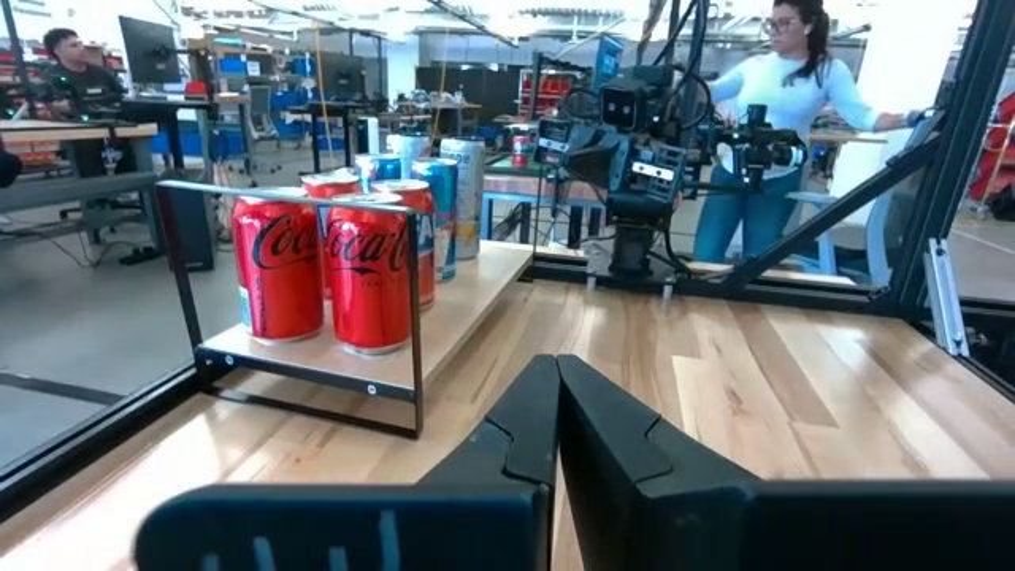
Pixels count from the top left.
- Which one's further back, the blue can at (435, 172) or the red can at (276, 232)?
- the blue can
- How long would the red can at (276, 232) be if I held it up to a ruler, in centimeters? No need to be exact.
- around 12 cm
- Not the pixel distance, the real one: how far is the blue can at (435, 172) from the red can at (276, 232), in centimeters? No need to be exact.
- around 21 cm
